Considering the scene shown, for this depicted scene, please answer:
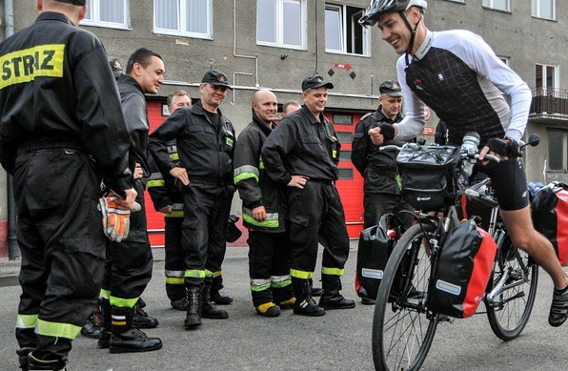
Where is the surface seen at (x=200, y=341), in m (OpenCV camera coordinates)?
(-0.60, 1.13, 4.53)

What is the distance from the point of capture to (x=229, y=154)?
593 cm

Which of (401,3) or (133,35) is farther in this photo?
(133,35)

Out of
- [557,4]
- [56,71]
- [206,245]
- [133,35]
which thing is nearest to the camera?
[56,71]

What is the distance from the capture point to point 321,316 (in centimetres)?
542

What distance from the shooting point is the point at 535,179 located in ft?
71.8

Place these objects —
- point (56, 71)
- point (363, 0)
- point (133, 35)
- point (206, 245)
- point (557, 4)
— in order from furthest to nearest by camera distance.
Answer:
point (557, 4), point (363, 0), point (133, 35), point (206, 245), point (56, 71)

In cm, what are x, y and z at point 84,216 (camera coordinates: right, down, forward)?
(-98, 15, 309)

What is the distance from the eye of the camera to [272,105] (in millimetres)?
6163

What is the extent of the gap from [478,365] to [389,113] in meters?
3.58

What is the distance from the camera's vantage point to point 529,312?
4485 mm

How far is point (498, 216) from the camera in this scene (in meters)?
4.00

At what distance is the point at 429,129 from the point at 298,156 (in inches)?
460

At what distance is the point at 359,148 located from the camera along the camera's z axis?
6.80m

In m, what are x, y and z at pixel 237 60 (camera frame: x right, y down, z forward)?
(-1.06, -2.88, 14.32)

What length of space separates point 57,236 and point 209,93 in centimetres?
305

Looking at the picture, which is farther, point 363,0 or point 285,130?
point 363,0

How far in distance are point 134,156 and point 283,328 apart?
1.96 m

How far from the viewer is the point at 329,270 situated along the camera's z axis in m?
5.86

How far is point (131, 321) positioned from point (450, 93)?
2.66m

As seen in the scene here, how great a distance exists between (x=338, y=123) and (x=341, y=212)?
9.85 metres

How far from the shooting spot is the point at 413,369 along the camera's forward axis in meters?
3.33

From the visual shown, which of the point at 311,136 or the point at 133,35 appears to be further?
the point at 133,35
